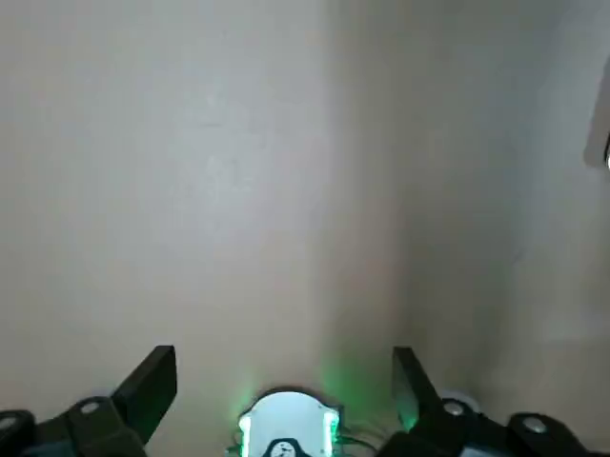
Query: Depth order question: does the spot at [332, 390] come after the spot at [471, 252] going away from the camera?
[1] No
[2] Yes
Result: 2
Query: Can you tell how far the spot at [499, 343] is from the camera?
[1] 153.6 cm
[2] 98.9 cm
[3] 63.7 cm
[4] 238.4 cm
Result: 3
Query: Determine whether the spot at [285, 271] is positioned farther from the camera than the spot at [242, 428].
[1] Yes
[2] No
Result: 2
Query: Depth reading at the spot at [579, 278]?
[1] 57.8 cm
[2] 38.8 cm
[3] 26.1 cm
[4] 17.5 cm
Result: 1
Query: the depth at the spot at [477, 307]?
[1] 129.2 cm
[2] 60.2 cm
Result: 2
